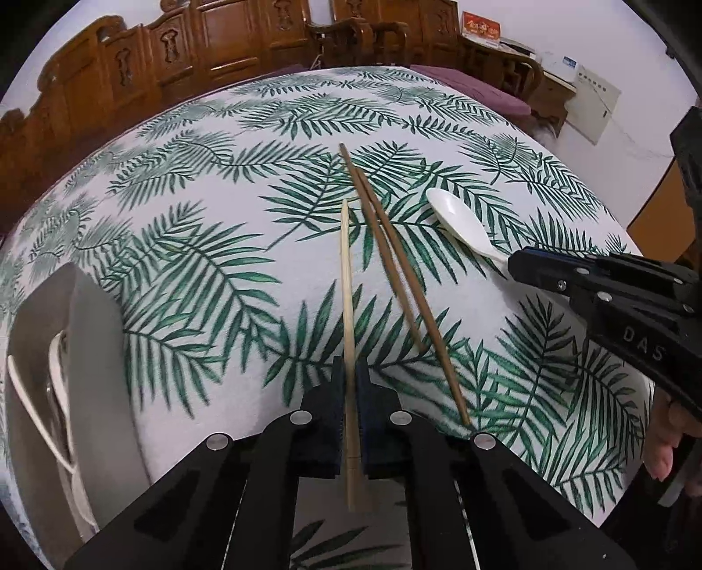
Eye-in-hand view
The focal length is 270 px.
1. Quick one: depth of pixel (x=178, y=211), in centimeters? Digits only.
19.7
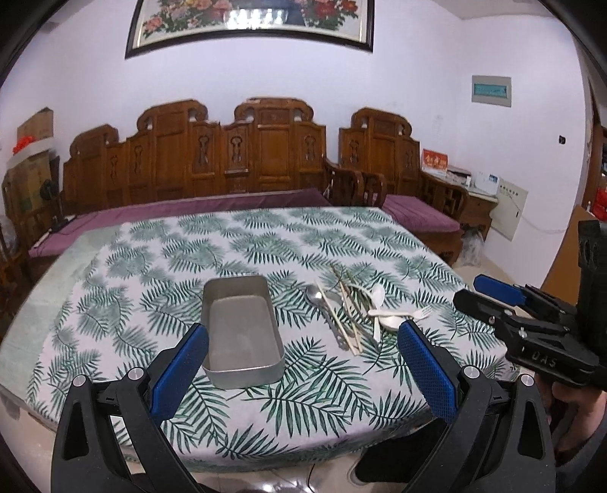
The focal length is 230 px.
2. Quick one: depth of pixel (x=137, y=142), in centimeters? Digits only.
115.4
